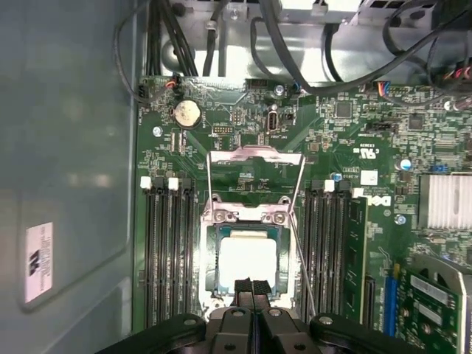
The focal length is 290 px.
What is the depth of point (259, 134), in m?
0.233
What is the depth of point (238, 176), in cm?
23.3
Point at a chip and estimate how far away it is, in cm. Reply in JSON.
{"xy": [343, 107], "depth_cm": 23.2}
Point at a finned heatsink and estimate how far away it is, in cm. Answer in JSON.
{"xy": [445, 195], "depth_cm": 22.5}
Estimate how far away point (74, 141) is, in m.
0.147
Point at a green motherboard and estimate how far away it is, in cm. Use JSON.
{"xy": [327, 158], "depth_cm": 23.3}
